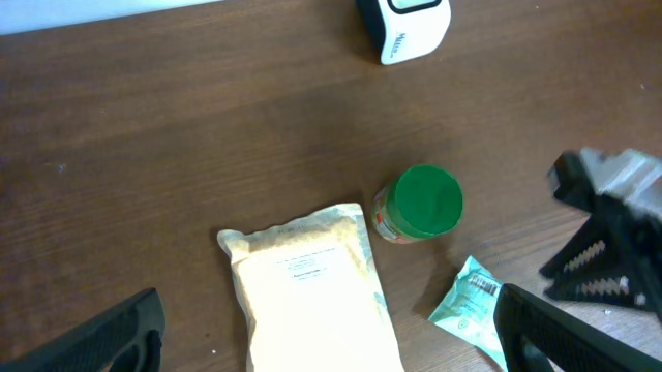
(1) To stack the packet near <306, 280> on top of the teal pouch, which way across the picture must the packet near <306, 280> be moved, right or left? Answer in JSON.
Solution: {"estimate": "right"}
(2) Suppose the image is mirrored across its horizontal midline. Is the teal pouch then left or right of centre? Answer in JSON.
Solution: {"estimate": "right"}
